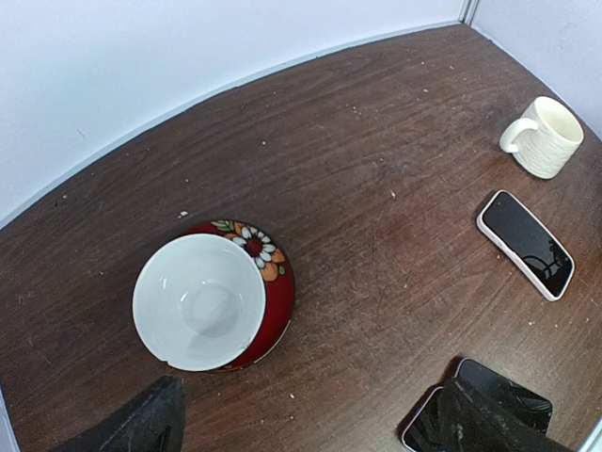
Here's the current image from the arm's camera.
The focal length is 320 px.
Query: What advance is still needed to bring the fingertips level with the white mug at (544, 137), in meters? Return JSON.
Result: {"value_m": 0.301}
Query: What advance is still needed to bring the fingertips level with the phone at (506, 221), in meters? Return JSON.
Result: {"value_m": 0.259}
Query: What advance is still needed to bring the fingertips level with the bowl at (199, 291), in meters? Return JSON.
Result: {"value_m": 0.177}
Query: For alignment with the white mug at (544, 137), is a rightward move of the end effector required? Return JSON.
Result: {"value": true}
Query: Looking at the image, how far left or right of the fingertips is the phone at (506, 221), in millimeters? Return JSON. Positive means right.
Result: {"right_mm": 242}
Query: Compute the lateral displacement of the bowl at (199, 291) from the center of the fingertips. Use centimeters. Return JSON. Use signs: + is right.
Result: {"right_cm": -10.8}
